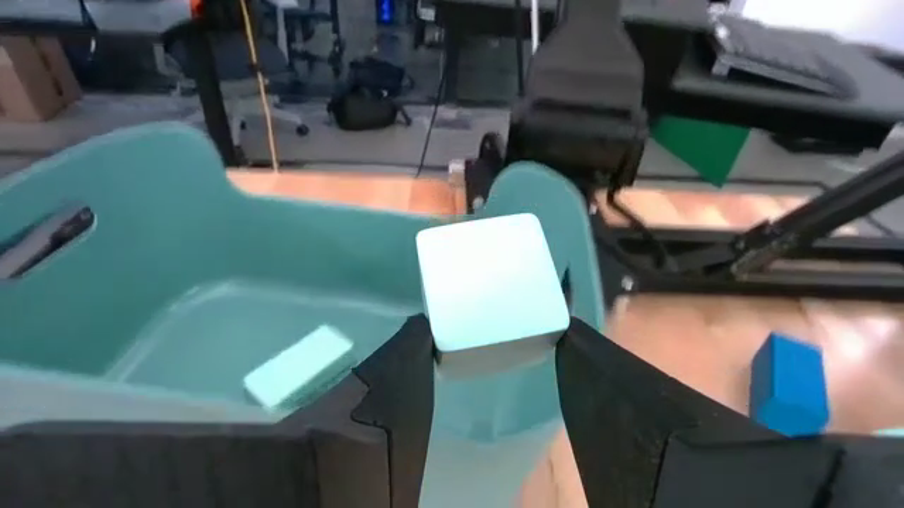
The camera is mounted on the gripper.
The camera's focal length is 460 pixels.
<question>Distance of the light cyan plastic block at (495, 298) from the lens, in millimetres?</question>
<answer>101 millimetres.</answer>
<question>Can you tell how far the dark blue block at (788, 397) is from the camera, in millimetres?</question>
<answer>258 millimetres.</answer>
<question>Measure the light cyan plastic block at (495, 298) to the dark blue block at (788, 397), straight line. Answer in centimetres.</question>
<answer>25.0 centimetres.</answer>
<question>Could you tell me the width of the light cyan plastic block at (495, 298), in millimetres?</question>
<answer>30 millimetres.</answer>
